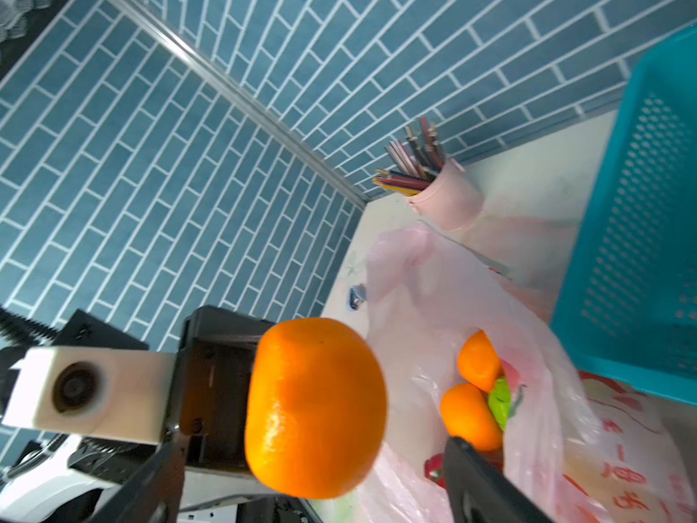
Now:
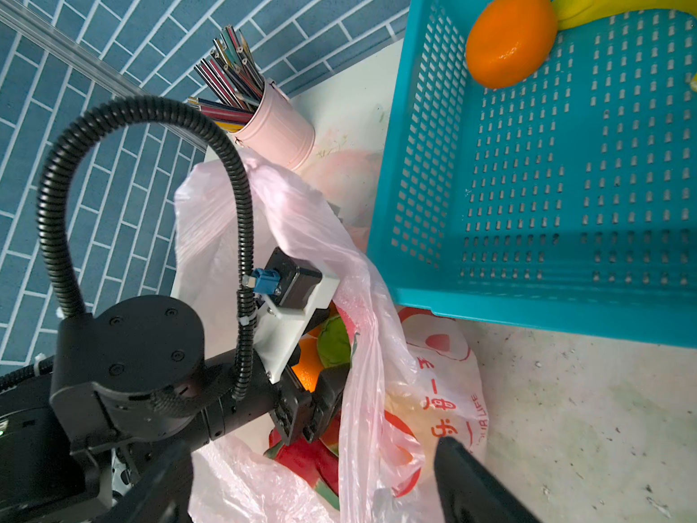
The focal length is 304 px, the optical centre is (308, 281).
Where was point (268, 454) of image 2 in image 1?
[431, 476]
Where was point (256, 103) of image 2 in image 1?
[435, 174]
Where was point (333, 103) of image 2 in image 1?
[506, 174]
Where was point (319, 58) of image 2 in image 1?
[493, 135]
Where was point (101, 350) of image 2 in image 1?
moved
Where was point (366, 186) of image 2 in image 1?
[544, 251]
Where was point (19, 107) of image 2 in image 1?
[249, 173]
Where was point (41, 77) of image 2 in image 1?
[265, 153]
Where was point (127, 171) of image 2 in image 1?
[302, 220]
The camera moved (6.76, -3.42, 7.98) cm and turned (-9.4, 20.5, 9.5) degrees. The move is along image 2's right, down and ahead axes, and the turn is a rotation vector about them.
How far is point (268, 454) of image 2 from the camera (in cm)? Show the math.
Match in image 1: (431, 476)
Lens distortion: small, but non-square pixels can throw off triangulation
Estimated depth ≈ 29.4 cm
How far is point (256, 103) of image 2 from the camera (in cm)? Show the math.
Match in image 1: (435, 174)
Lens distortion: small, but non-square pixels can throw off triangulation
Estimated depth ≈ 43.9 cm
